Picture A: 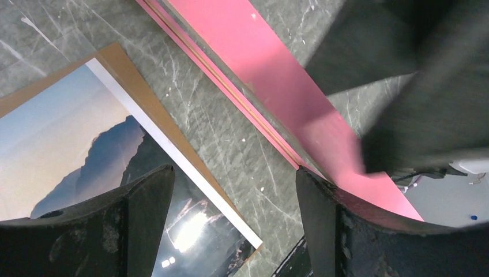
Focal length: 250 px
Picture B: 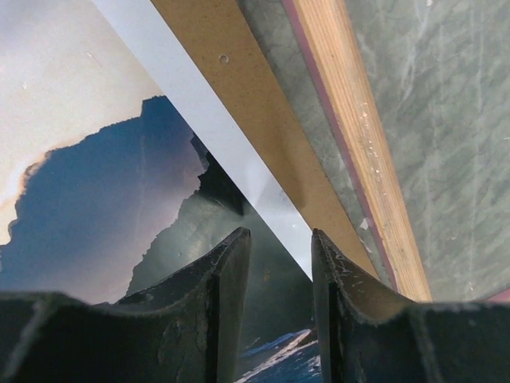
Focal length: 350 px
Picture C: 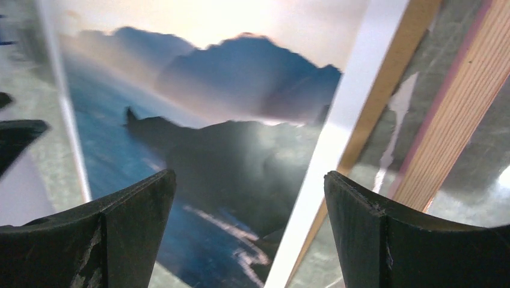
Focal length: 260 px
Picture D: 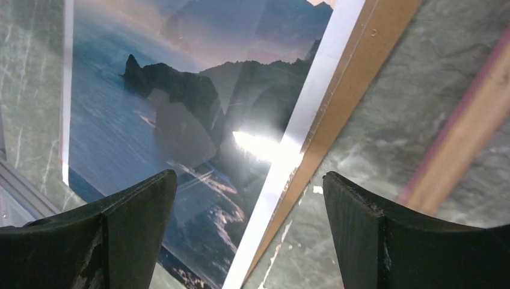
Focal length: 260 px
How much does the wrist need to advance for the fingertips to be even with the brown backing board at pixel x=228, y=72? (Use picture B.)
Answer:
37 millimetres.
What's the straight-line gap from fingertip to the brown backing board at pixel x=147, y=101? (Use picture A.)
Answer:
269 millimetres.
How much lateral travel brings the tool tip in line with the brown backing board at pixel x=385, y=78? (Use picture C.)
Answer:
69 millimetres to the right.
